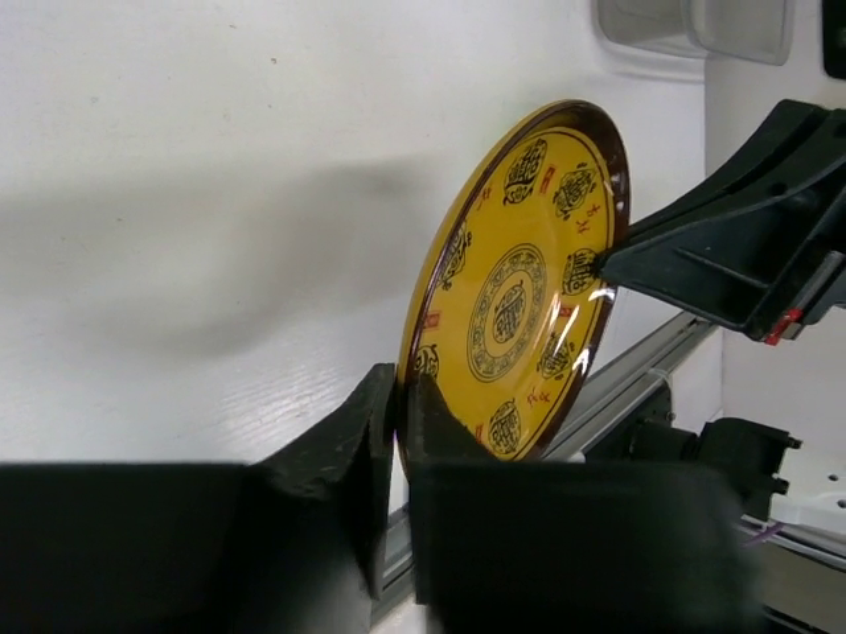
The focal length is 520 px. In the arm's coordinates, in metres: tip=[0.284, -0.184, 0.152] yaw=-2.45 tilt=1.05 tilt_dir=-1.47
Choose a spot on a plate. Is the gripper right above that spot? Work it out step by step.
Plate: pixel (509, 307)
Spot straight below the gripper: (209, 339)
Offset right in the picture: about 0.066 m
Offset up in the picture: about 0.018 m
Picture right, in the arm's axes = (cos(yaw), sin(yaw)) = (cos(-2.45), sin(-2.45)) = (-0.770, -0.638)
Picture up, in the arm's axes = (-sin(yaw), cos(yaw)) = (0.638, -0.770)
Move = offset right * picture right + offset up * picture up = 0.066 * (-0.770, -0.638) + 0.018 * (0.638, -0.770) = (-0.039, -0.056) m
Goal = tip + move = (0.284, -0.184) + (-0.039, -0.056) = (0.245, -0.240) m
Length of the move = sqrt((-0.039)^2 + (-0.056)^2) = 0.068 m
Lined up (within 0.02 m)? 0.068 >= 0.02, so no
